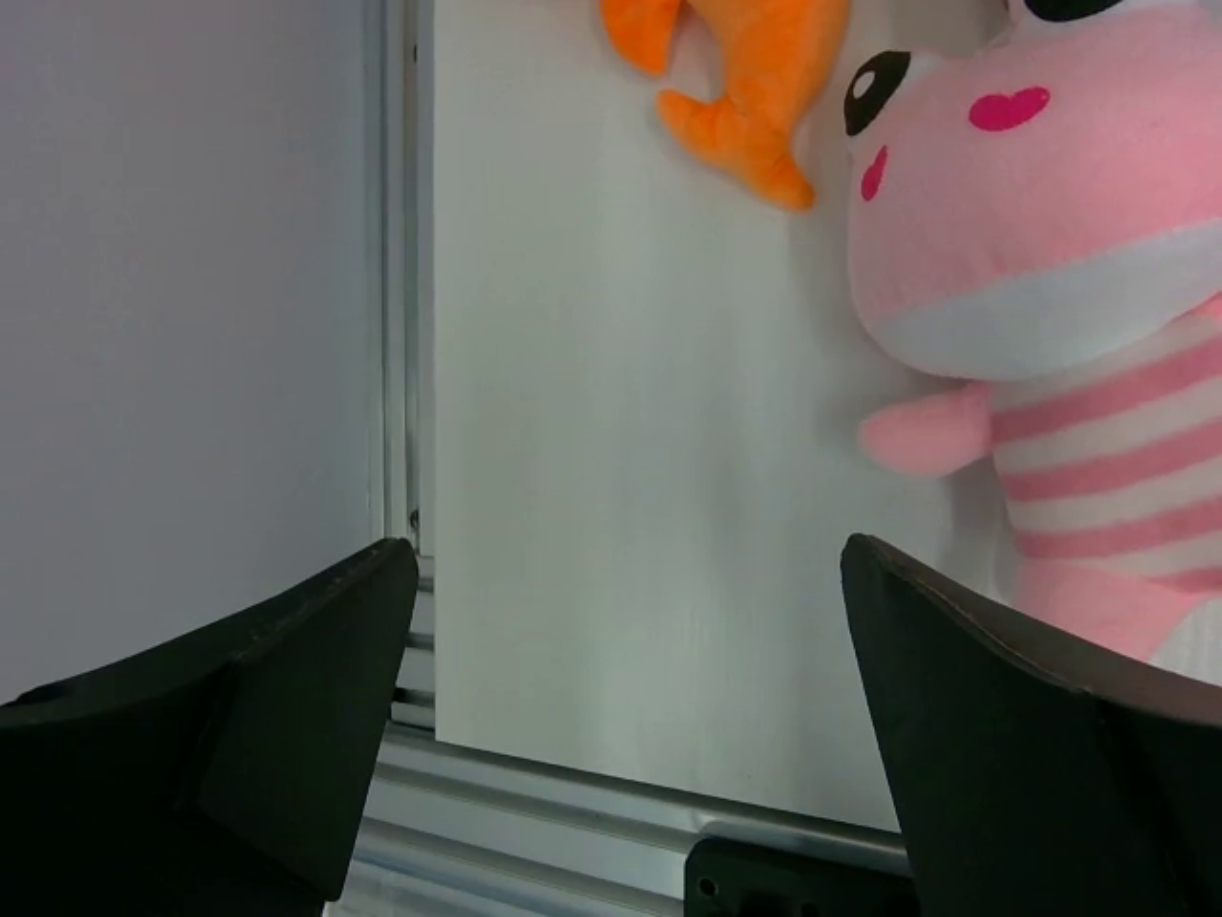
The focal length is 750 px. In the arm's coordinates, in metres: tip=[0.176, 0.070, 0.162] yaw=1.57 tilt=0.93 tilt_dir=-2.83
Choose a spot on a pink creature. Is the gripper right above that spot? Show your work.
Pink creature: at (1032, 251)
Spot straight below the gripper: (780, 508)
Gap right in the image ≈ 0.078 m
Gap up in the image ≈ 0.069 m
Image right, in the arm's axes = (cos(yaw), sin(yaw)) = (cos(1.57), sin(1.57)) = (0.001, 1.000)
Image up, in the arm's axes = (-sin(yaw), cos(yaw)) = (-1.000, 0.001)
Move = gap right × image right + gap up × image up = 0.078 × (0.001, 1.000) + 0.069 × (-1.000, 0.001) = (-0.069, 0.078) m
Goal = tip + move = (0.176, 0.070) + (-0.069, 0.078) = (0.107, 0.148) m
Length of the move = √((-0.069)² + 0.078²) = 0.104 m
Lined up (within 0.02 m)? 0.104 ≥ 0.02, so no
